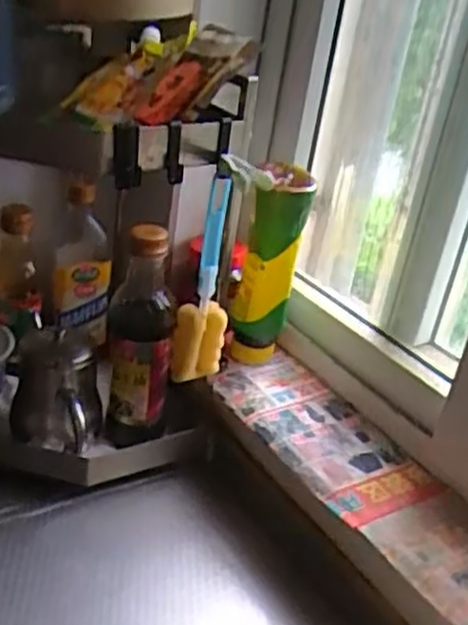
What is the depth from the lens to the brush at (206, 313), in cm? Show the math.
Edges: (223, 176), (190, 381)
Actual size across the view ~ 21.5 cm
Size in the image = sqrt((223 - 190)**2 + (381 - 176)**2) = 208 px
Focal length ~ 750 px
Distance = focal length * actual size / size in the image = 750 * 21.5 / 208 = 77.5 cm
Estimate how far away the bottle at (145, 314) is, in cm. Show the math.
Edges: (142, 223), (140, 430)
Actual size across the view ~ 23.5 cm
Size in the image = sqrt((142 - 140)**2 + (430 - 223)**2) = 207 px
Distance = focal length * actual size / size in the image = 750 * 23.5 / 207 = 85.1 cm
